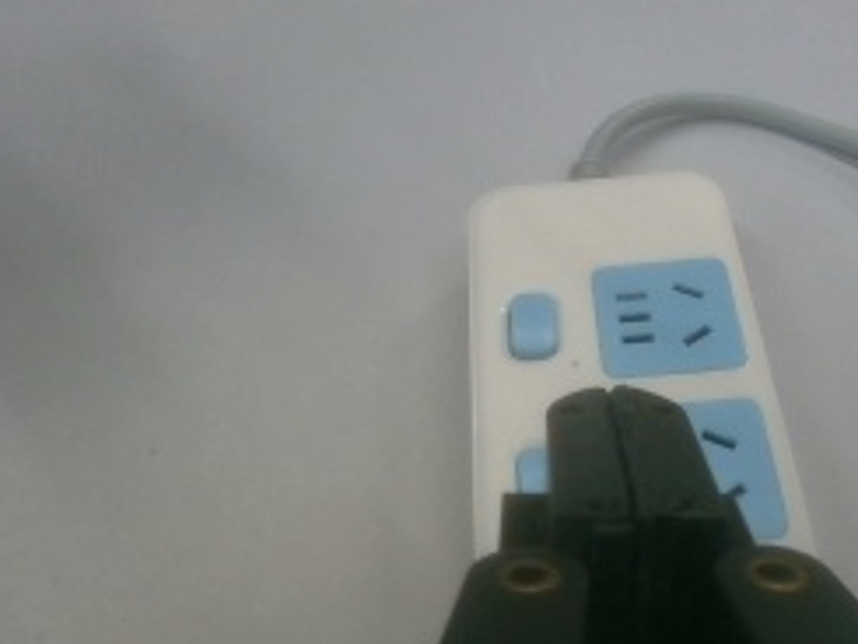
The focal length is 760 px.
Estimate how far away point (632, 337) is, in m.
0.184
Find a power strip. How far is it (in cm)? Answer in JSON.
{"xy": [611, 302], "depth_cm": 19.0}
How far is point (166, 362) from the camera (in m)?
0.224
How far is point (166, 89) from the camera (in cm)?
28.8
